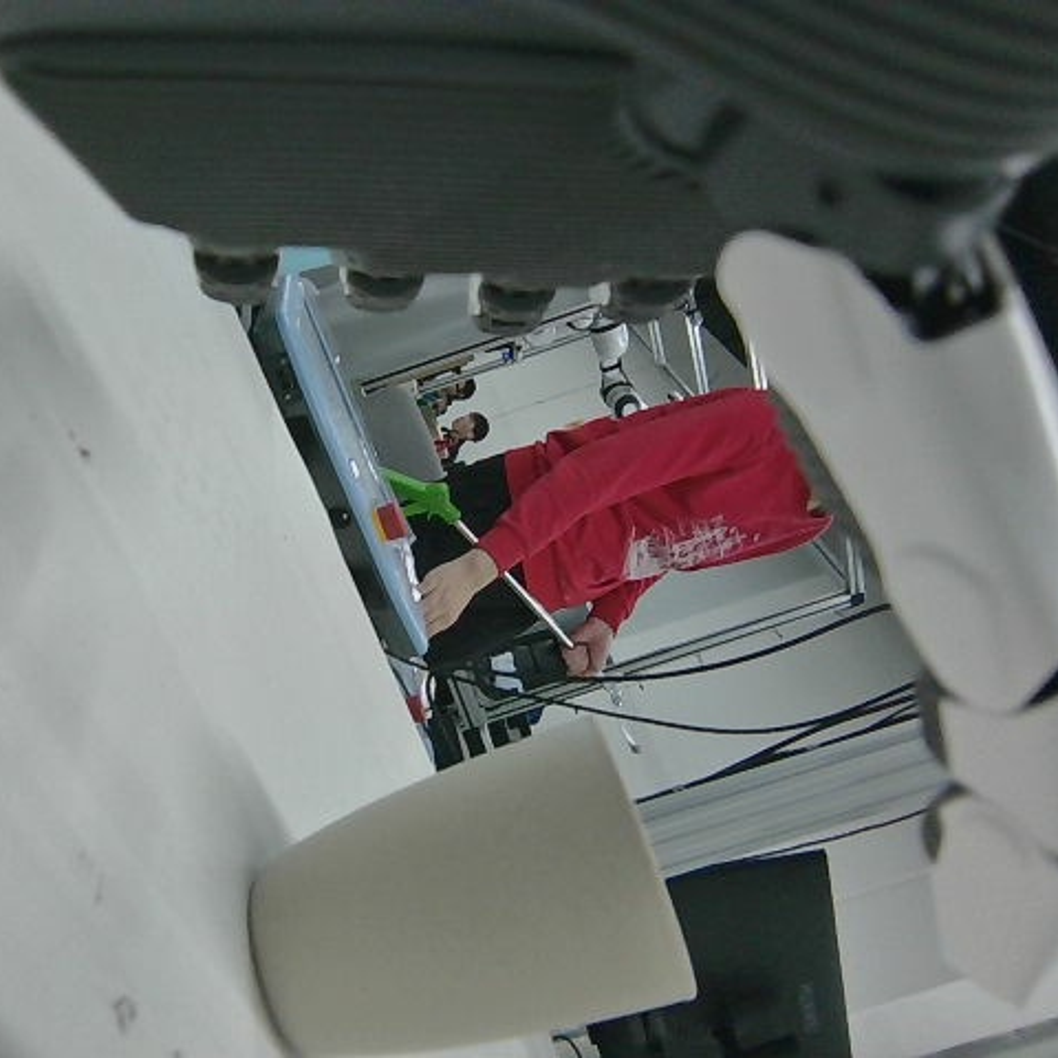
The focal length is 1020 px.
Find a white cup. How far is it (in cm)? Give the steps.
Position in the image: (483, 904)
Edges: (263, 987), (651, 852)
Span in the image = sqrt((651 - 263)^2 + (987 - 852)^2) = 411 px
Real span: about 10.7 cm
Depth = focal length * real span / span in the image = 1020 * 10.7 / 411 = 26.6 cm
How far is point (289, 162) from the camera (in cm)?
8.5
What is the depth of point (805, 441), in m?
0.087
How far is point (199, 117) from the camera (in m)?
0.082
